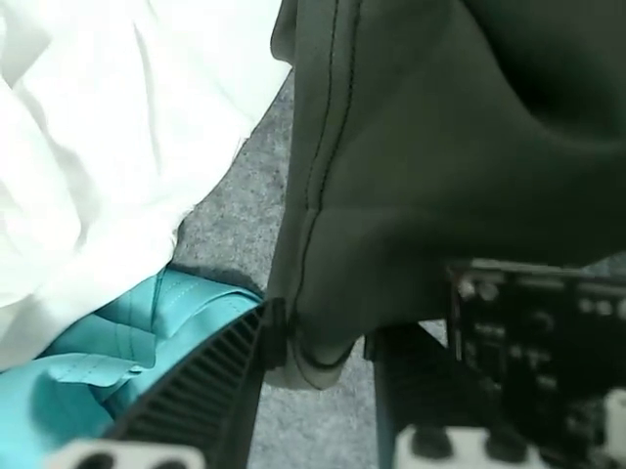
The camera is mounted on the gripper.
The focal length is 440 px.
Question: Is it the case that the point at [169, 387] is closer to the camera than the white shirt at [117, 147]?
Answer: Yes.

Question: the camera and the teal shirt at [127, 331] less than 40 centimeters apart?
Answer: Yes.

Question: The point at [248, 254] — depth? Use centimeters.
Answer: 17.8 centimeters.

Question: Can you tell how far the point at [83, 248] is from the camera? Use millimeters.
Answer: 181 millimeters.

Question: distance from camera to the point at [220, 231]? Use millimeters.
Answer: 176 millimeters.

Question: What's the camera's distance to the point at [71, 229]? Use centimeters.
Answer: 17.6 centimeters.

